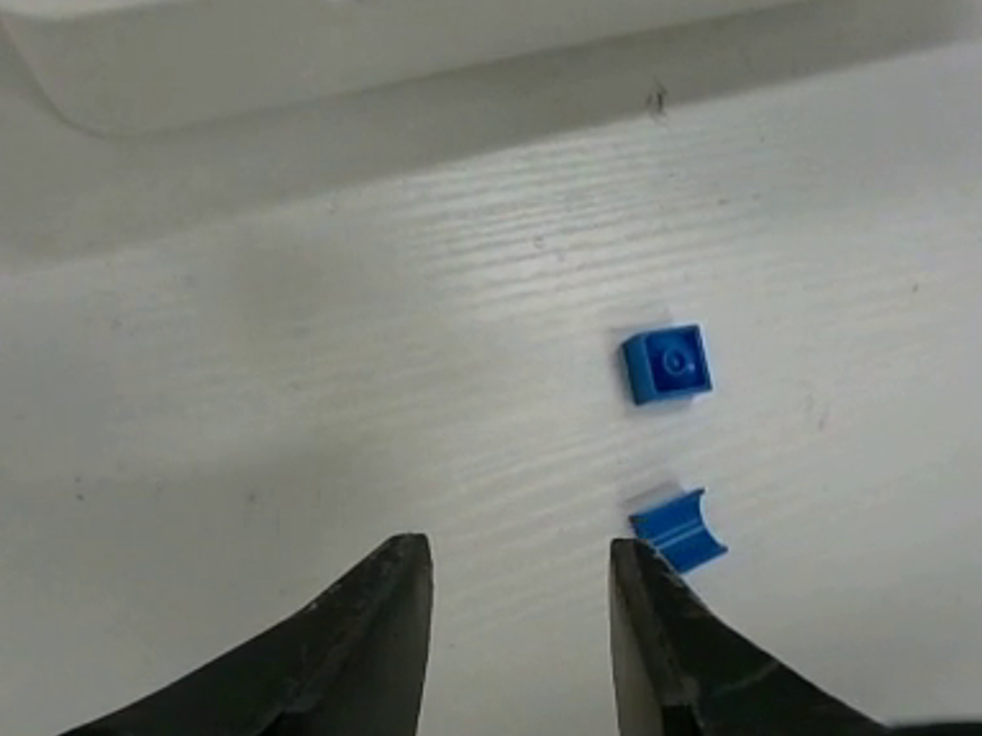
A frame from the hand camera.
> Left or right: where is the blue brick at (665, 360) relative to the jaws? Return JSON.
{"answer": "right"}
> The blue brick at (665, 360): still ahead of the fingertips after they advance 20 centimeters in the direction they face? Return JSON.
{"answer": false}
